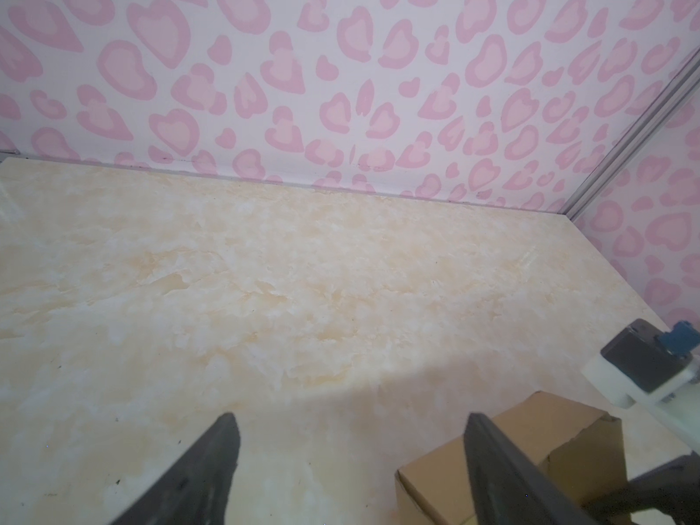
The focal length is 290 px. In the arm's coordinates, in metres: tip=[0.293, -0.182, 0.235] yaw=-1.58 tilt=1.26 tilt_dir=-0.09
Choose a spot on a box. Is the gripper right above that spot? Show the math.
Box: at (567, 434)
Going straight down, the gripper lands at: (282, 524)
Gap right in the picture: about 0.166 m
Gap up in the picture: about 0.030 m
Picture right, in the arm's axes = (cos(yaw), sin(yaw)) = (cos(-1.58), sin(-1.58)) = (-0.009, -1.000)
Picture up, in the arm's axes = (-sin(yaw), cos(yaw)) = (1.000, -0.009)
Move = gap right * picture right + gap up * picture up = 0.166 * (-0.009, -1.000) + 0.030 * (1.000, -0.009) = (0.029, -0.166) m
Target = tip + move = (0.293, -0.182) + (0.029, -0.166) = (0.322, -0.348) m
Length of the move = sqrt(0.029^2 + (-0.166)^2) = 0.169 m
Lined up (within 0.02 m)? 0.169 >= 0.02, so no
